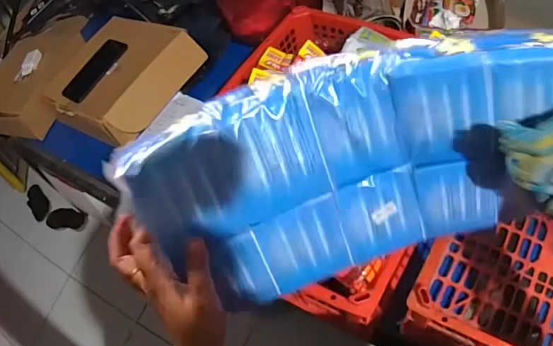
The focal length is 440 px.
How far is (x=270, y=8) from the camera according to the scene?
2.654ft

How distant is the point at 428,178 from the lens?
1.263ft

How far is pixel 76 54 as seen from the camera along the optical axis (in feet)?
2.901

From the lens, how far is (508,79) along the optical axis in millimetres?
309

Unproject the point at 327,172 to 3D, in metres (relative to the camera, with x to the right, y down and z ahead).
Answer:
(0.044, 0.000, 0.377)

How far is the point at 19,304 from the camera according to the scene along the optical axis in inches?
57.53

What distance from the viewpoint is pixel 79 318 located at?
140.1cm

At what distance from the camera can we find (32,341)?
1373mm

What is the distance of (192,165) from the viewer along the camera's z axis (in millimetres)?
343

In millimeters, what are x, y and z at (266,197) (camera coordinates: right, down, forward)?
(-8, 20, 368)

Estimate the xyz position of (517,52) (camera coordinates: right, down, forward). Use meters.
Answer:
(0.186, -0.103, 0.299)

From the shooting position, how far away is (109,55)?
860 mm

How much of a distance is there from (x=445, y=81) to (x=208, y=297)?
259 mm
